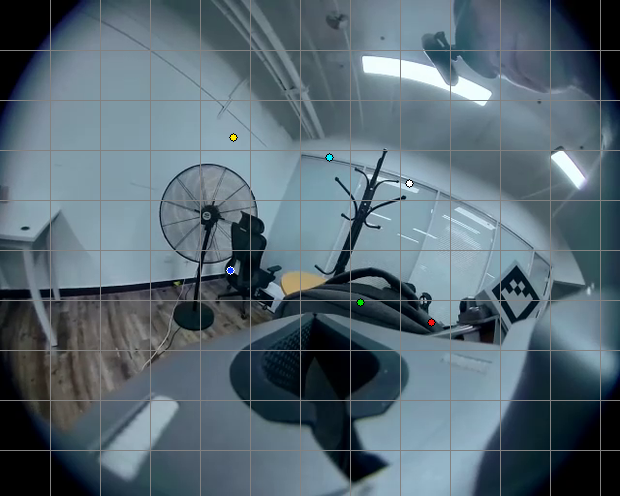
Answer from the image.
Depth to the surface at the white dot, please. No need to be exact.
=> 6 feet.
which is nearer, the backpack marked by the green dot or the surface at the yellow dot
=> The backpack marked by the green dot.
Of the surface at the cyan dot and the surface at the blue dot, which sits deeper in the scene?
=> The surface at the cyan dot.
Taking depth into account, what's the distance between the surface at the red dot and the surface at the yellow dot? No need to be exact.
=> 7 feet.
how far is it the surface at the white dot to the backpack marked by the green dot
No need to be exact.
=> 7 feet.
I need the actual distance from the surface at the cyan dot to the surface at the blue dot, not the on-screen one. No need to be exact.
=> 7 feet.
